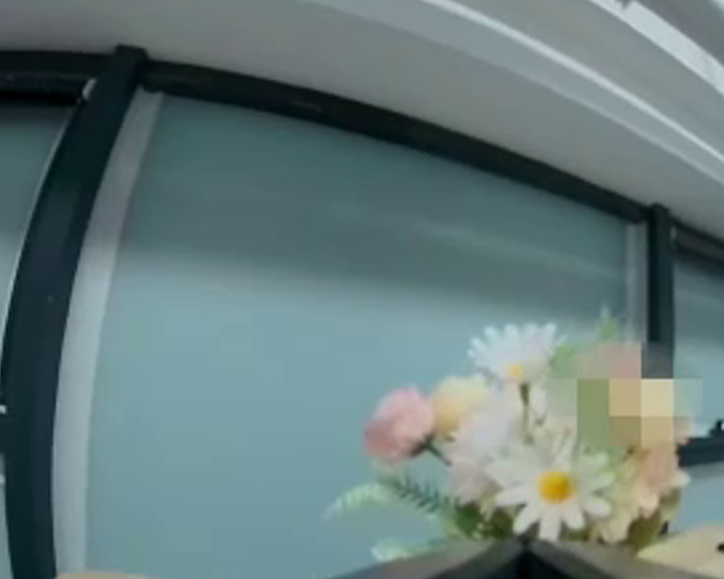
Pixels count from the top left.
Can you estimate how far the spot at pixel column 717, row 249 is from the spot at pixel column 252, row 204 in mm? Leave out the unit.
1662
Depth to the spot at pixel column 717, row 249, please. In mm, please. Leave out the unit.
1202
When you look at this picture and think about how far things are from the camera, which would you say is nearer, the spot at pixel column 161, row 497 or the spot at pixel column 642, row 172?
spot at pixel column 161, row 497
Which is nearer to us in this shot, the spot at pixel column 281, row 409 or the spot at pixel column 412, row 145?
spot at pixel column 281, row 409
In three-dimensional space, how far apart are the spot at pixel column 161, row 497 and the spot at pixel column 655, row 209 in mm? Leave out the unit.
1695
